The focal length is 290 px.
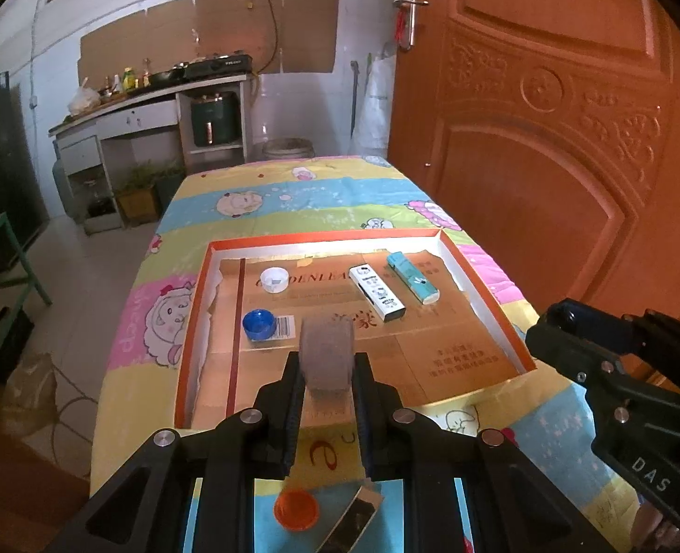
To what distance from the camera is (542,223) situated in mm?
466

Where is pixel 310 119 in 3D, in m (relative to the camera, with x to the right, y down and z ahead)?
(-0.189, -1.041, 1.710)

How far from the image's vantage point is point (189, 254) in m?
0.358

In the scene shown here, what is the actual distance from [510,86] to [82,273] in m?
1.866

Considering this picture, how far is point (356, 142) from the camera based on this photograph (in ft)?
4.457

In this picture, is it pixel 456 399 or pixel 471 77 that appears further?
pixel 471 77

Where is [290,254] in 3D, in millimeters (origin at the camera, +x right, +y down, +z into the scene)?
(-61, -27, 351)

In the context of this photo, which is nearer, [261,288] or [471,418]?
[471,418]

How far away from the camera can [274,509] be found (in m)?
0.140

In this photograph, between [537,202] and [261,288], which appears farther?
[537,202]

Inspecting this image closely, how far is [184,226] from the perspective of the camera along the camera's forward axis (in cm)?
41.7

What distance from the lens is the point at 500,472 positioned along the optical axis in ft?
0.166

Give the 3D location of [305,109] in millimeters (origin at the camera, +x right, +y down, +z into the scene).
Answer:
(-217, -1095, 1661)

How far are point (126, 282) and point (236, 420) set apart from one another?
4.523ft

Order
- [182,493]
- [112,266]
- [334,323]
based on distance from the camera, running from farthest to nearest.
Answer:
[112,266] → [334,323] → [182,493]

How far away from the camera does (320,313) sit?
28.5cm

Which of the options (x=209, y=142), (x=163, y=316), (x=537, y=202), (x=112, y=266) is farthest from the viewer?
(x=209, y=142)

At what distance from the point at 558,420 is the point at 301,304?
0.296 meters

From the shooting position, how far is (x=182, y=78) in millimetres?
1003

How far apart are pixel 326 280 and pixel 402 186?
0.332 metres

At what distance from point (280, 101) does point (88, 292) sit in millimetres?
1573

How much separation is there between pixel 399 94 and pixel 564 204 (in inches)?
20.25

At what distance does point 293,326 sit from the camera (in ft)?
0.892
